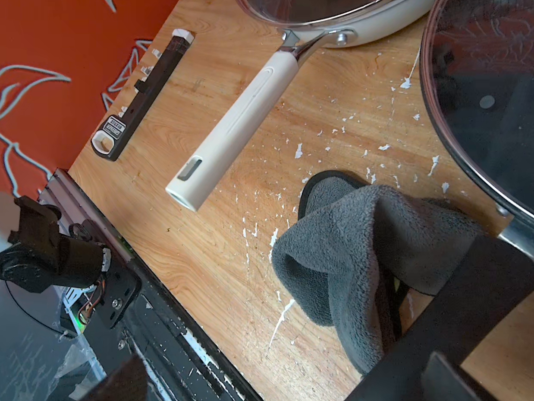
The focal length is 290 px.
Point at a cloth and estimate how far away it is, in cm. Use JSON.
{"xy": [353, 248], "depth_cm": 18.1}
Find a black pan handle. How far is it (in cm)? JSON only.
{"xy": [420, 346], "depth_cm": 15.6}
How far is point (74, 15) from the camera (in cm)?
56.2
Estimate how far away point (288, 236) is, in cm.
22.3
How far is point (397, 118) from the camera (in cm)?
32.0
